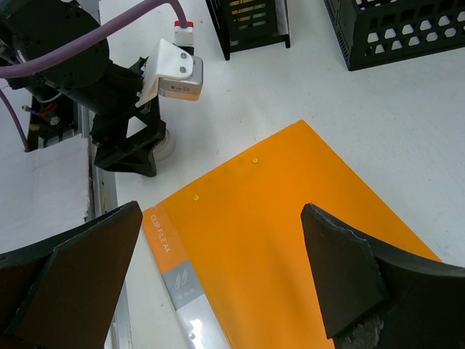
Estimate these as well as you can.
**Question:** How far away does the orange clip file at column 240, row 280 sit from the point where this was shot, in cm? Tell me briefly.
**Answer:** Looks like 29.6 centimetres.

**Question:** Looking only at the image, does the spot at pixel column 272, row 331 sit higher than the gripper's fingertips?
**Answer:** No.

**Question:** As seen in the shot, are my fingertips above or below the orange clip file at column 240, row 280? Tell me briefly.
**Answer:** In the shot, the fingertips are above the orange clip file at column 240, row 280.

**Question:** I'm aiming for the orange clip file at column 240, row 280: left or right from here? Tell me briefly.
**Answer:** right

